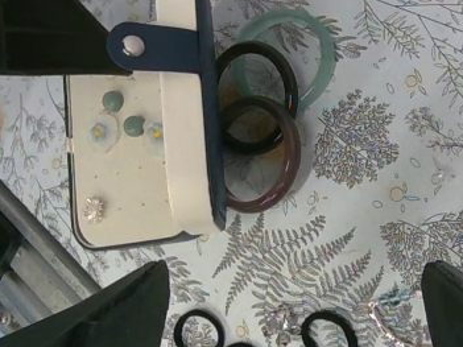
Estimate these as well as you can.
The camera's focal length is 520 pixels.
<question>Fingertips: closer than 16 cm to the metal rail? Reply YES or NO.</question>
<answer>NO</answer>
